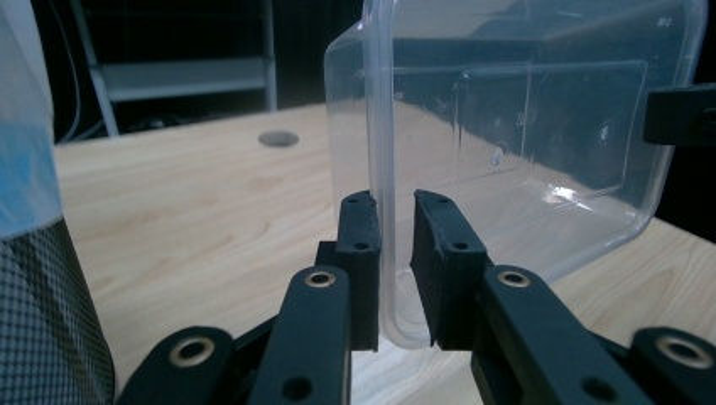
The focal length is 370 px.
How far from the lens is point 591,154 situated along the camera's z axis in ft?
0.78

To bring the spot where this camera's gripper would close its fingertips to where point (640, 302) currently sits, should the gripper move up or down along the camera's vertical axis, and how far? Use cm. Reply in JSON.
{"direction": "down", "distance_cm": 9.3}

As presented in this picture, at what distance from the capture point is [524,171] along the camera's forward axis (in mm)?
228

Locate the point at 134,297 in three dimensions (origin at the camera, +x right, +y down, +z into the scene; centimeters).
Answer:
(-15.2, 6.6, 24.9)

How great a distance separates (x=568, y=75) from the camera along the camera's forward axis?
220 mm

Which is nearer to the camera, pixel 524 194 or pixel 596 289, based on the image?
pixel 524 194

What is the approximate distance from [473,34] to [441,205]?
0.13 m

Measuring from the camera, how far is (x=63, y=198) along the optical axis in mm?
306

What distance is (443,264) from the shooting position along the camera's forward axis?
76 millimetres

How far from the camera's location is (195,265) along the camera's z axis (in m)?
0.31

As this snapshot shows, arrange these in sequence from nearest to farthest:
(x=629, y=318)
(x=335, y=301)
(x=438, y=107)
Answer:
(x=335, y=301), (x=438, y=107), (x=629, y=318)

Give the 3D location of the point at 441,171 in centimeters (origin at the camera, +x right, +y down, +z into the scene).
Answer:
(4.6, -1.6, 19.7)

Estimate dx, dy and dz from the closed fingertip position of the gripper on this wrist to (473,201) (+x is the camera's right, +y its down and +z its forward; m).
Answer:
(0.057, -0.007, 0.098)

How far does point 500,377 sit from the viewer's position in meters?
0.07

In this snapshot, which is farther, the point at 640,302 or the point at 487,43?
the point at 640,302

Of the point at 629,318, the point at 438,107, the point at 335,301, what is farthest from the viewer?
the point at 629,318

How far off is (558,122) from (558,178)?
36 millimetres

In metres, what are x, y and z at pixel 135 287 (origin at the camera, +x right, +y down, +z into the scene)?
(-0.156, 0.061, 0.257)

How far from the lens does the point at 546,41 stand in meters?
0.21

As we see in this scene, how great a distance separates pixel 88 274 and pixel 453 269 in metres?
0.27

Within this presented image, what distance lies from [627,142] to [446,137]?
0.436 feet

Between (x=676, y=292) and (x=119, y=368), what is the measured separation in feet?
1.62

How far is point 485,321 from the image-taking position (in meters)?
0.07

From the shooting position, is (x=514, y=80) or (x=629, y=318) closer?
(x=514, y=80)

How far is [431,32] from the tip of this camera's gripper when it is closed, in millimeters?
113

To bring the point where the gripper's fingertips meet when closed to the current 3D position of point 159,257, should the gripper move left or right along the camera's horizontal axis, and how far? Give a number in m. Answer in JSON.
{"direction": "left", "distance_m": 0.170}

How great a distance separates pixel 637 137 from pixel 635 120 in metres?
0.01
